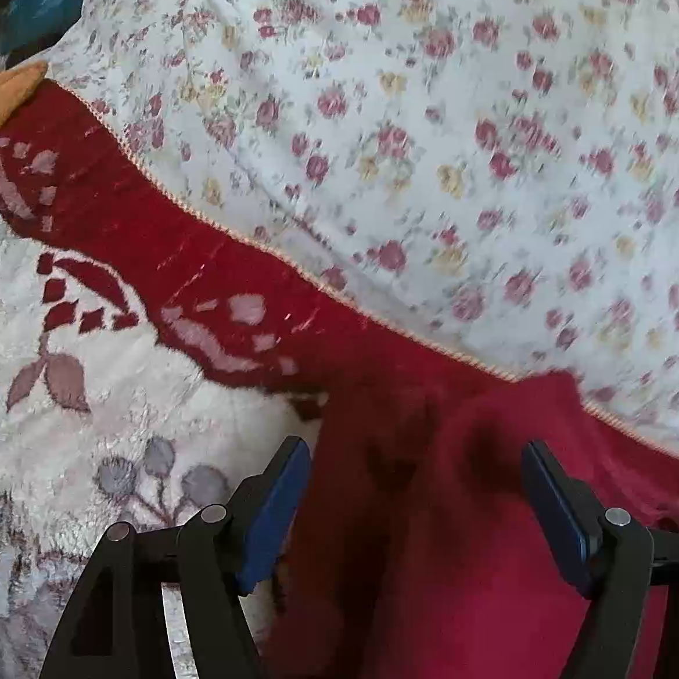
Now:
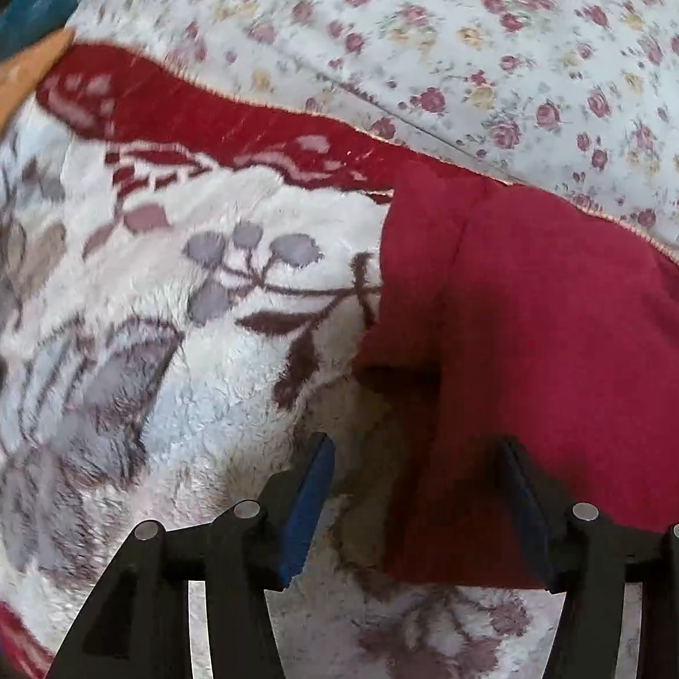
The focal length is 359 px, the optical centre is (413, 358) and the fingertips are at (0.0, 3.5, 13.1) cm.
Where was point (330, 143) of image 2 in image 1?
[267, 307]
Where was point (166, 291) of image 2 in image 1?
[82, 528]
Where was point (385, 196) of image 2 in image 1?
[314, 403]
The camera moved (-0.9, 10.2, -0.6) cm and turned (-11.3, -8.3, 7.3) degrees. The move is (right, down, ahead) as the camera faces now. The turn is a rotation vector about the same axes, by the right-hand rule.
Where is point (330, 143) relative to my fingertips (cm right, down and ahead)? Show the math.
Match in image 1: (267, 307)
Lens distortion: too large to triangulate
Depth by eye ≈ 25.2 cm
Right of the camera ≈ -6.8 cm
Down from the camera ≈ -17.7 cm
From the fingertips = (right, down, depth) - fingertips = (-6.8, -17.7, 25.2) - (0.0, 3.5, 13.1) = (-6.8, -21.2, 12.1) cm
Between the fingers? no
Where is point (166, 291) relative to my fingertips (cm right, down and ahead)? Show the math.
Match in image 1: (82, 528)
Lens distortion: too large to triangulate
Depth by eye ≈ 13.6 cm
Right of the camera ≈ -11.5 cm
Down from the camera ≈ -3.1 cm
From the fingertips = (right, down, depth) - fingertips = (-11.5, -3.1, 13.6) - (0.0, 3.5, 13.1) = (-11.5, -6.6, 0.5) cm
Between the fingers? no
